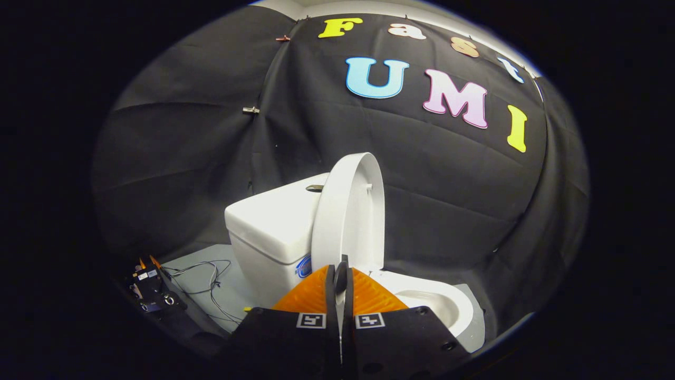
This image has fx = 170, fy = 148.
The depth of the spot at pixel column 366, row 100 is 67.8 centimetres.
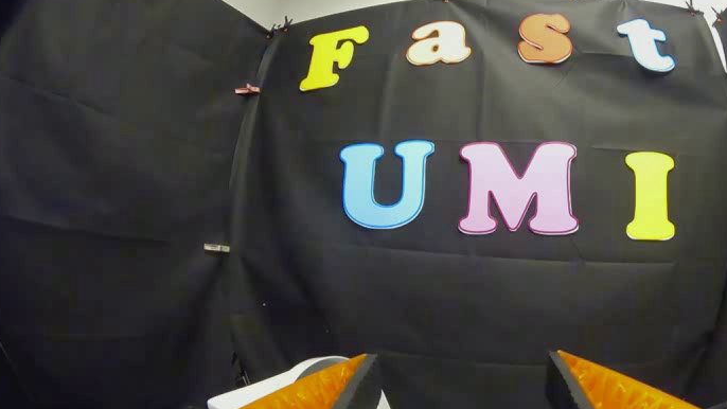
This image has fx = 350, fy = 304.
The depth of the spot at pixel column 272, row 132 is 139.7 centimetres.
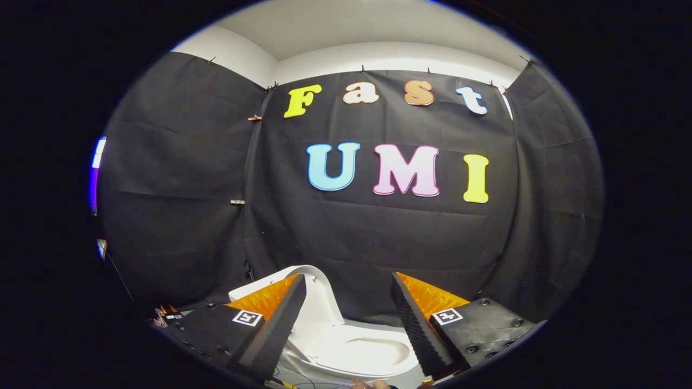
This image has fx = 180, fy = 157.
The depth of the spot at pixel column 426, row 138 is 84.6 centimetres.
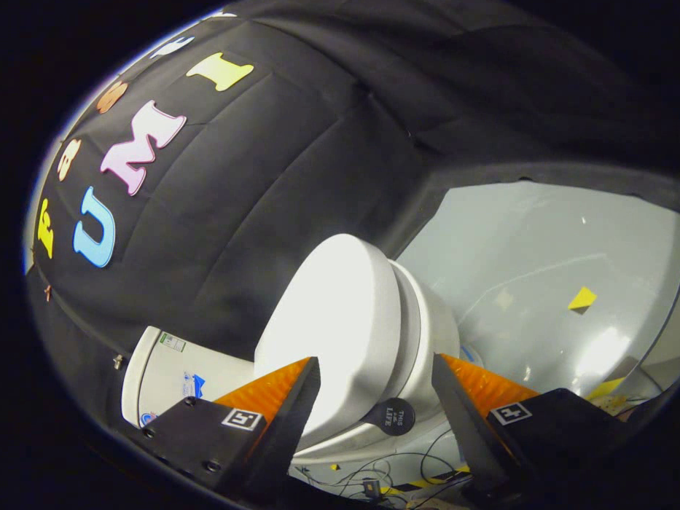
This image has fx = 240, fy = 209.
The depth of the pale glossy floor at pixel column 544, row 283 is 28.0 centimetres.
